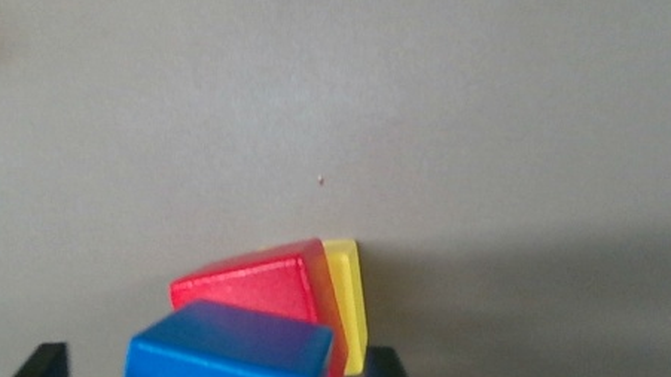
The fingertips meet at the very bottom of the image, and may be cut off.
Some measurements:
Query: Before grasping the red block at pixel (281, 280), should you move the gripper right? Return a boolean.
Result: true
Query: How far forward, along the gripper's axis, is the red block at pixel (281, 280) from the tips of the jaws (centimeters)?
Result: 2.7 centimeters or so.
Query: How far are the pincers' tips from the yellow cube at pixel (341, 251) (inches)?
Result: I'd put it at 3.6 inches.
